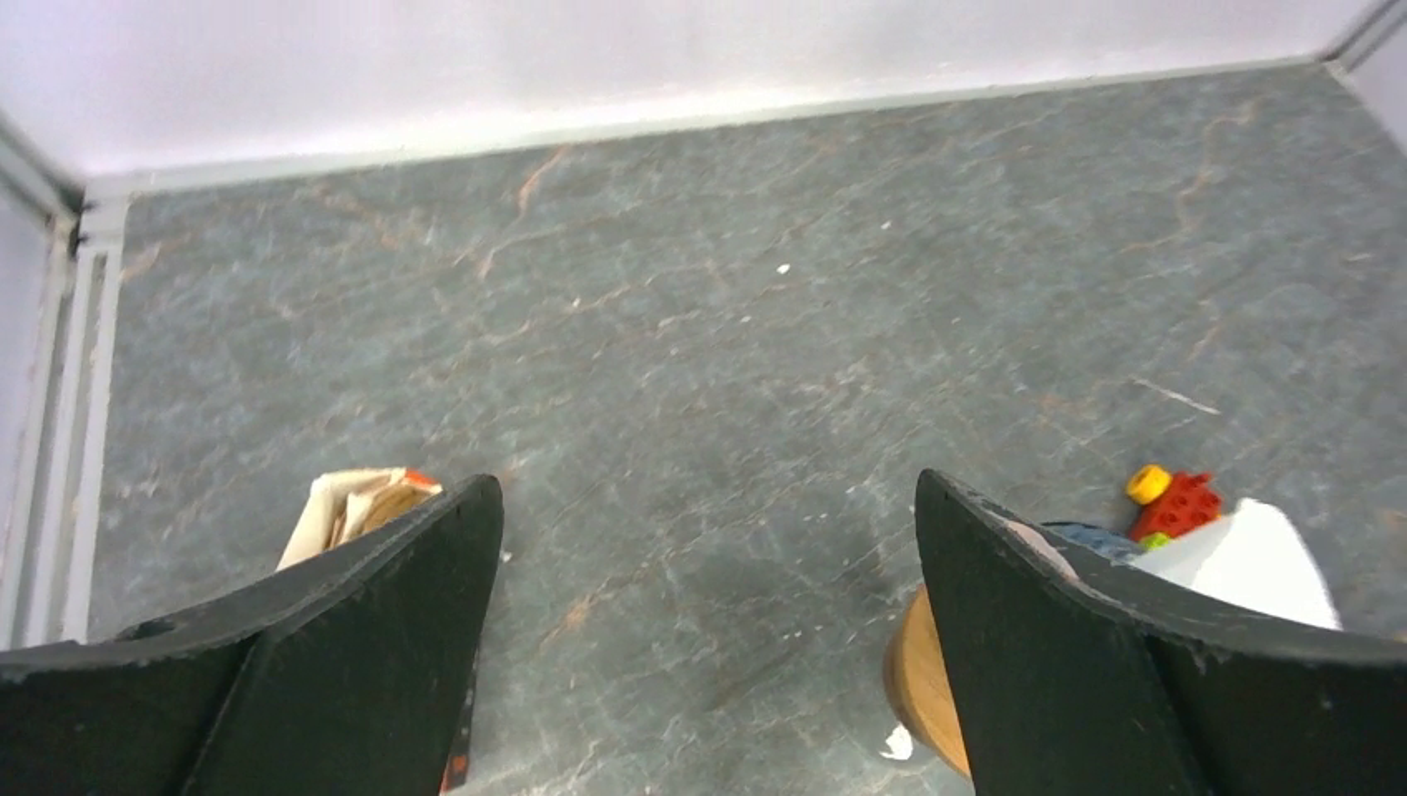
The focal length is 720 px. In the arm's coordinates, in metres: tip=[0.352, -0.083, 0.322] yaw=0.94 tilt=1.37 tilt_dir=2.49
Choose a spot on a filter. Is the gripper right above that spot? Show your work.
Filter: at (1265, 558)
Going straight down, the gripper lands at: (667, 674)
Error right in the picture ≈ 0.187 m
Error up in the picture ≈ 0.007 m
Picture right, in the arm's axes = (cos(yaw), sin(yaw)) = (cos(0.94), sin(0.94)) = (0.590, 0.808)
Picture up, in the arm's axes = (-sin(yaw), cos(yaw)) = (-0.808, 0.590)
Move = error right × picture right + error up × picture up = 0.187 × (0.590, 0.808) + 0.007 × (-0.808, 0.590) = (0.105, 0.155) m
Target = tip + move = (0.352, -0.083) + (0.105, 0.155) = (0.457, 0.072) m
Length of the move = √(0.105² + 0.155²) = 0.187 m
Lined up (within 0.02 m)? 0.187 ≥ 0.02, so no
